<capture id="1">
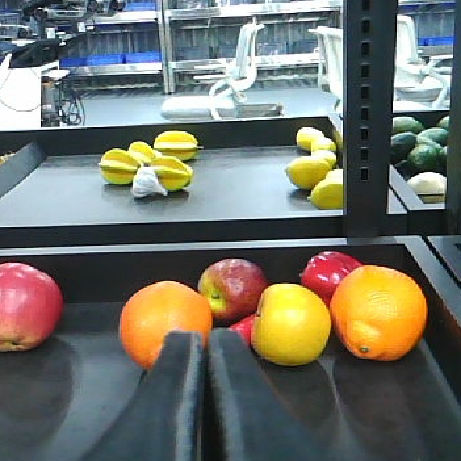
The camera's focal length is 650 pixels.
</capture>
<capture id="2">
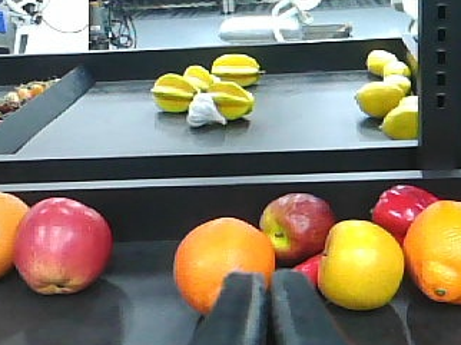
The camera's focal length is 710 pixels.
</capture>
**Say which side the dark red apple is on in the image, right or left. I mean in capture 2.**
left

